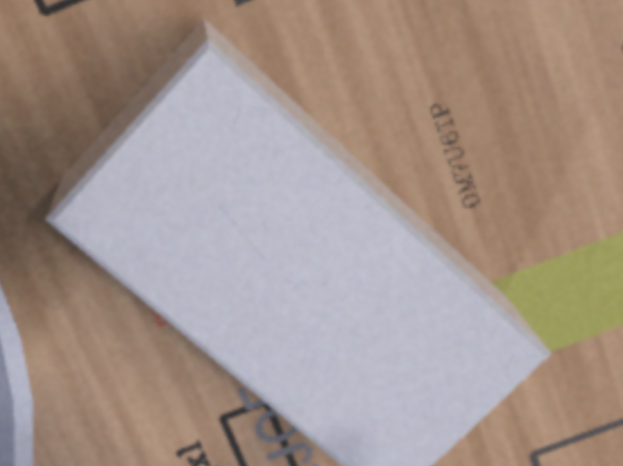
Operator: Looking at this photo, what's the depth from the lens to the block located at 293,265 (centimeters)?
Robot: 18.8 cm.
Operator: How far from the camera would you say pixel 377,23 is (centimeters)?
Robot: 21.0 cm.
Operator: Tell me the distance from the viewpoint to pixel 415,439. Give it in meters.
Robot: 0.200 m.
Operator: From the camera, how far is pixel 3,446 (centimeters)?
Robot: 19.1 cm.
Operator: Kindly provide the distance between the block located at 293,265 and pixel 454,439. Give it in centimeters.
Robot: 4.2 cm.
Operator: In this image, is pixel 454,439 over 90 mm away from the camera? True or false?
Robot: True.
